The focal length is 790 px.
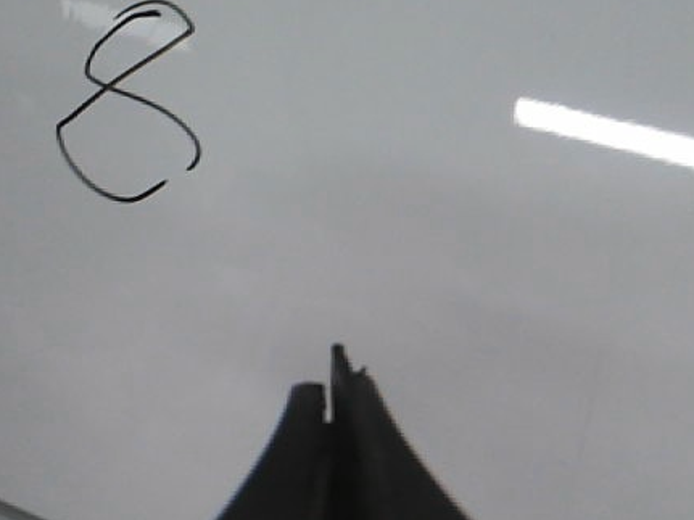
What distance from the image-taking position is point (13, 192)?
1.366 ft

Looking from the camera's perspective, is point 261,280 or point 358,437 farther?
point 261,280

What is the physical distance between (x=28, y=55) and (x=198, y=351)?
178 millimetres

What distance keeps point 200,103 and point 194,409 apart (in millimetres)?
153

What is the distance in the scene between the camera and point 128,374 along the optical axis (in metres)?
0.409

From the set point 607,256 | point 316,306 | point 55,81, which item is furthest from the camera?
point 55,81

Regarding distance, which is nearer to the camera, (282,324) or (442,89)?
(442,89)

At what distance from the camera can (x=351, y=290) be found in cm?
37.2

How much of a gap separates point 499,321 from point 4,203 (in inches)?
10.42

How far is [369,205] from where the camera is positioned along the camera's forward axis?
0.366 metres

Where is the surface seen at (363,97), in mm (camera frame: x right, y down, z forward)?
(7, -75, 362)

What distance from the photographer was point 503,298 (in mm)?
355

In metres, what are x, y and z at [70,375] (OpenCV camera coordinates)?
(-0.146, 0.061, 0.419)

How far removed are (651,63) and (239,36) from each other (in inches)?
7.27

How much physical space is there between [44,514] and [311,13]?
30.0 cm

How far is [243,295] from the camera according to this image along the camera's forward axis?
387mm

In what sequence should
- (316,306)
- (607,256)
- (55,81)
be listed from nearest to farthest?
(607,256), (316,306), (55,81)

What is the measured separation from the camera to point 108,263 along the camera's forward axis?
405 millimetres

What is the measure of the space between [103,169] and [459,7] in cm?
19.4

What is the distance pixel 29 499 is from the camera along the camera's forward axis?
1.427 ft

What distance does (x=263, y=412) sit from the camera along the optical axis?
0.391 metres

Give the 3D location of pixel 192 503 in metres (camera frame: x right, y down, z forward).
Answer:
(-0.079, 0.123, 0.408)
